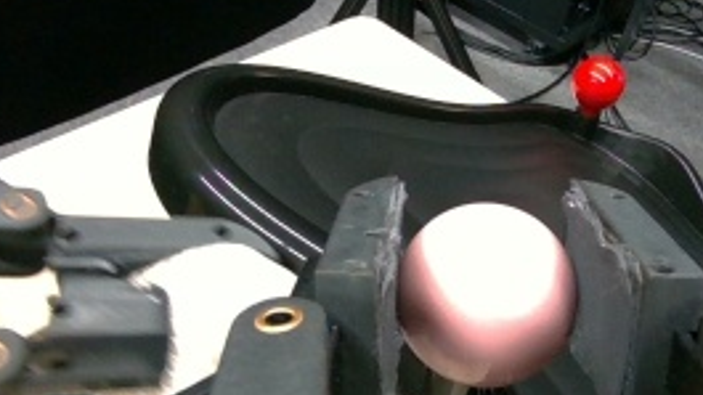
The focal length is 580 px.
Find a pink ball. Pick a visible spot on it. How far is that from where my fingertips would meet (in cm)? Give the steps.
Where the fingertips would meet: pixel (479, 226), depth: about 11.2 cm
Pink ball: pixel (484, 295), depth: about 8.6 cm
Forward = object depth - fingertip depth = 8.6 - 11.2 = -2.6 cm
Right of the fingertips: about -0.1 cm
Down from the fingertips: about 0.9 cm
Total distance = sqrt(forward^2 + right^2 + down^2) = sqrt((-2.6)^2 + (-0.1)^2 + 0.9^2) = 2.8 cm
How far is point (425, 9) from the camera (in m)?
1.530
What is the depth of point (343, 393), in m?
0.074
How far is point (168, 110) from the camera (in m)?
0.165
